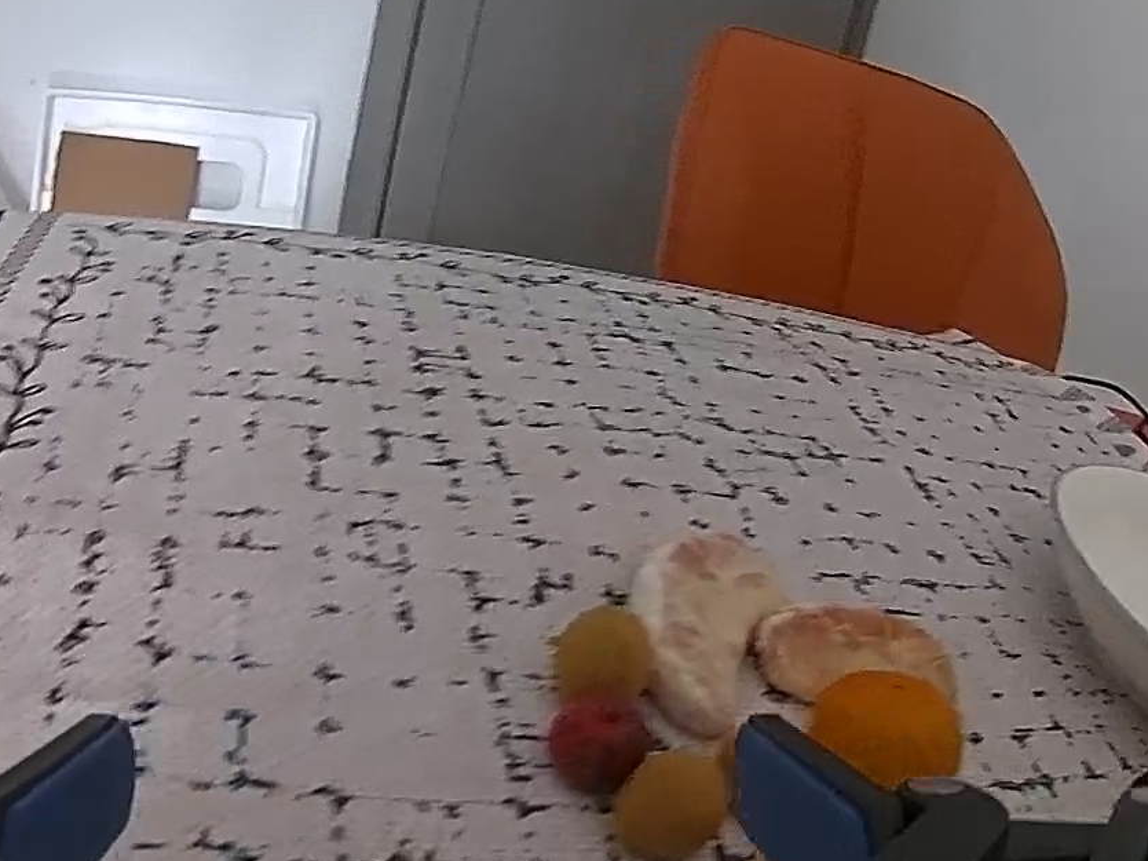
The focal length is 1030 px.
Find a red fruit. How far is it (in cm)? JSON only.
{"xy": [598, 743], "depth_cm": 23.9}
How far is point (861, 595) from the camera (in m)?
0.344
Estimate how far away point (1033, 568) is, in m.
0.390
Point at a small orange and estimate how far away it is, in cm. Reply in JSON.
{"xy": [888, 723], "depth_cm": 24.0}
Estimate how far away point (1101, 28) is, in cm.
110.4
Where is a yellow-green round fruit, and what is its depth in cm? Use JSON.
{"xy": [673, 805], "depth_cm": 22.2}
